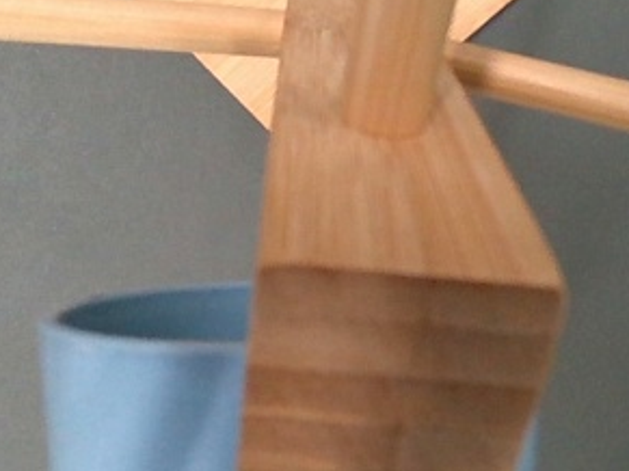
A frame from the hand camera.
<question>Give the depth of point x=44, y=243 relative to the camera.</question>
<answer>17.6 inches.</answer>
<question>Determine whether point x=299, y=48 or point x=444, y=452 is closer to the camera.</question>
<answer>Point x=444, y=452.</answer>
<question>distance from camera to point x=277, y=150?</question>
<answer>3.5 inches.</answer>
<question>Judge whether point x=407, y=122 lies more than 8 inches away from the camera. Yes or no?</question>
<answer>No.</answer>
